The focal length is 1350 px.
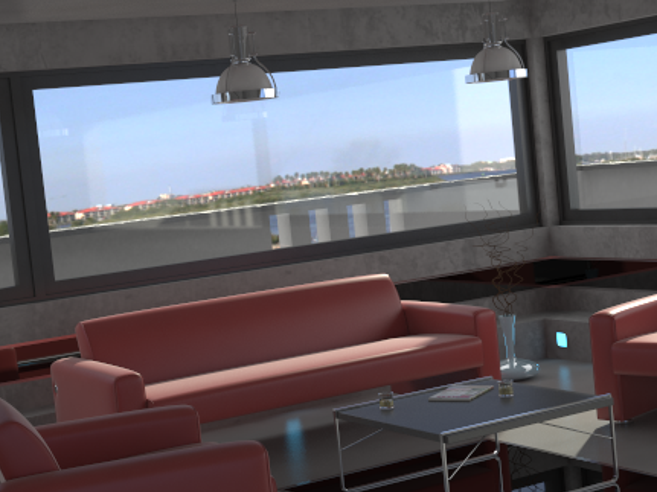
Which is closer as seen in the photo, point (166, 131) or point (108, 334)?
point (108, 334)

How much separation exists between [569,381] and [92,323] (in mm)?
3369

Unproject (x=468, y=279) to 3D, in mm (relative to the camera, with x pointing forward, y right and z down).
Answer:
(10434, 1075, 258)

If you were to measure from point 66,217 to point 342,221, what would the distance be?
215cm

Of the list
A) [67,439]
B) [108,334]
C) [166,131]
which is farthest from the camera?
[166,131]

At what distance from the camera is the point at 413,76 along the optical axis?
33.9 feet

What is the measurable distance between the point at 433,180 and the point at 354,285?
1757 millimetres

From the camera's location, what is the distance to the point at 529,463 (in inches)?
283

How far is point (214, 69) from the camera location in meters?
9.39

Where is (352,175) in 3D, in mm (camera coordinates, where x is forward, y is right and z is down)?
(10055, 179, -520)

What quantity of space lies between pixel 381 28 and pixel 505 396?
3.97 meters

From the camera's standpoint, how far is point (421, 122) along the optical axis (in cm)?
1037

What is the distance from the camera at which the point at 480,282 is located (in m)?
10.5

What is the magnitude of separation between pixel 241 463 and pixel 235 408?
2407 mm

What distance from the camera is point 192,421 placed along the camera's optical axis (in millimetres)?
6047

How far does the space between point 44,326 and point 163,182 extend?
1329 mm

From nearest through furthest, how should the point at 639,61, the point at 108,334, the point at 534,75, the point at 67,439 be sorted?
1. the point at 67,439
2. the point at 108,334
3. the point at 639,61
4. the point at 534,75

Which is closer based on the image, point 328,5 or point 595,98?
point 328,5

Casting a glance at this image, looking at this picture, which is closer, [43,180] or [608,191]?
[43,180]

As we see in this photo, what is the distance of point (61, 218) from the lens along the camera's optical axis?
29.2 ft

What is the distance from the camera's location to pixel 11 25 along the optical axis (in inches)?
336

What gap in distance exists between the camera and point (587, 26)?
10.2m

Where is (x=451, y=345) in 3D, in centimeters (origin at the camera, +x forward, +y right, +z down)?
(826, 75, 60)
